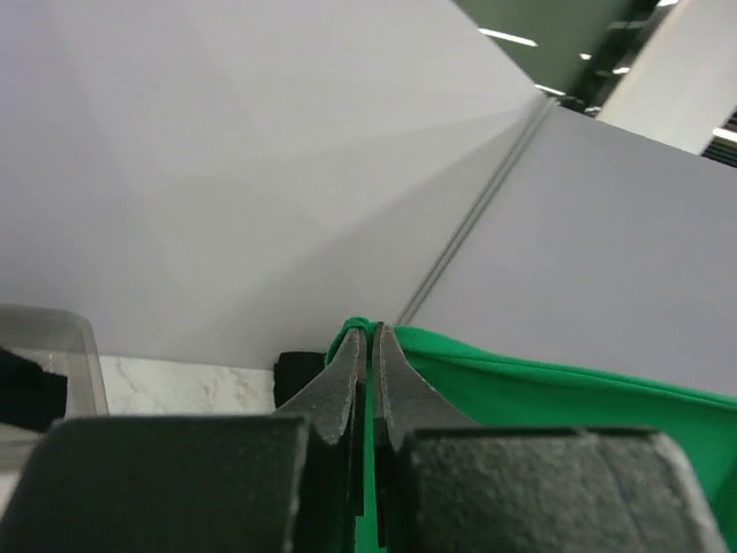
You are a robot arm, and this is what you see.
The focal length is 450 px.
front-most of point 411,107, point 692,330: Point 692,330
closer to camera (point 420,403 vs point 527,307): Point 420,403
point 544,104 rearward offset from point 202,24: 44.2 cm
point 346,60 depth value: 81.9 cm
